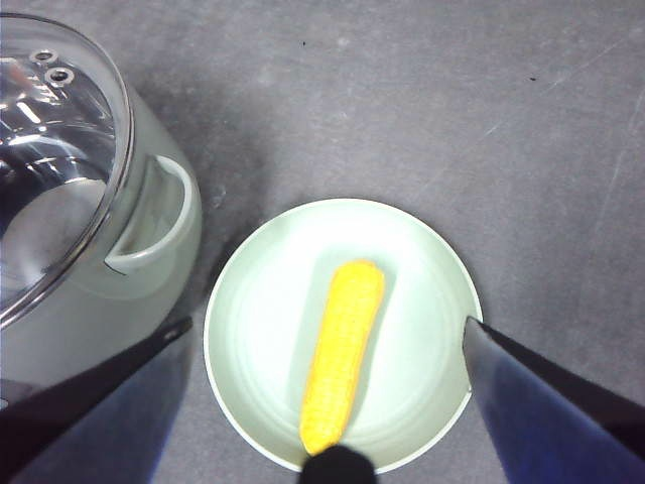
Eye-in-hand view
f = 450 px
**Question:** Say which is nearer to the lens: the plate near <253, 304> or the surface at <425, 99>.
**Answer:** the plate near <253, 304>

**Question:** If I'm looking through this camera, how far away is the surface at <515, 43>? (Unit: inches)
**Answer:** roughly 17.6 in

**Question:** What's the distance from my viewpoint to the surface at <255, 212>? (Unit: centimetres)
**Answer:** roughly 39.8 cm

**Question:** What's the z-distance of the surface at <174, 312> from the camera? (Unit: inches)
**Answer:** roughly 14.5 in

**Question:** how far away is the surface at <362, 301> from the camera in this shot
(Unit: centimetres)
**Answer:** roughly 31.9 cm

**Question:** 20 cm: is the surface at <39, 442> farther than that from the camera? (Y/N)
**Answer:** N

